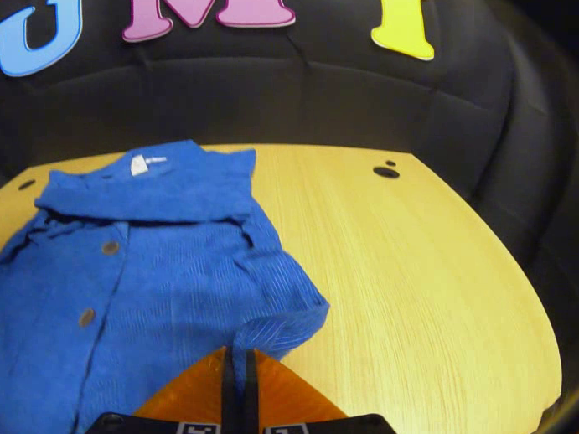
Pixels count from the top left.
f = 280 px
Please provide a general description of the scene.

A blue garment with buttons lies partly folded on a light wooden table. Black material surrounds the far side of the table, with colourful letter shapes along the top of the view. The orange and black parts of a gripper are visible at the bottom edge.

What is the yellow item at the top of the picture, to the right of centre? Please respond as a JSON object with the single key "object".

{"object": "a yellow letter-shaped cutout, partly out of view"}

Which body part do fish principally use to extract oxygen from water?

Fish principally use their gills to extract oxygen from water.

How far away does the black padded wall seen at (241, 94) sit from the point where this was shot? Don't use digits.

Twenty inches

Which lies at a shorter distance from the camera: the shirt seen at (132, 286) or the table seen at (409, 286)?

The shirt

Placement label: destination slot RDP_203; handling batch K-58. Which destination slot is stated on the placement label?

The stated destination slot is RDP_203.

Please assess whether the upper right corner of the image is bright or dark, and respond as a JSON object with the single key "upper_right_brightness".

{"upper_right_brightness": "dark"}

